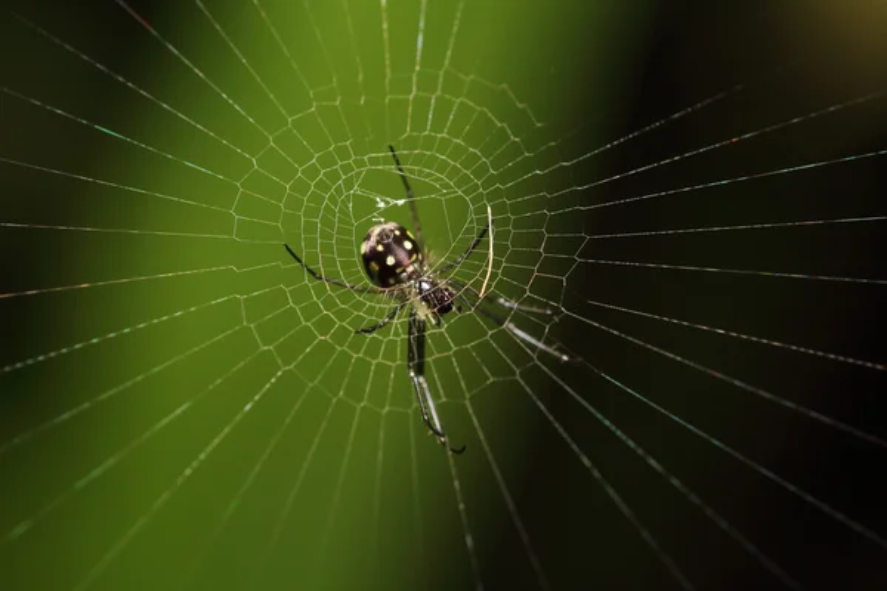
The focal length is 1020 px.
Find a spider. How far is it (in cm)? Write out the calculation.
Location: (423, 296)
Edge pixels: (391, 148), (464, 446)
Size in the image = sqrt((464 - 391)**2 + (446 - 148)**2) = 307 px
True size ~ 2.6 cm
Depth = focal length * true size / size in the image = 1020 * 2.6 / 307 = 8.6 cm
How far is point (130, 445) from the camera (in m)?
0.064
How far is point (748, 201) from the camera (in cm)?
7.3
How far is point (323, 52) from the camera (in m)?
0.068
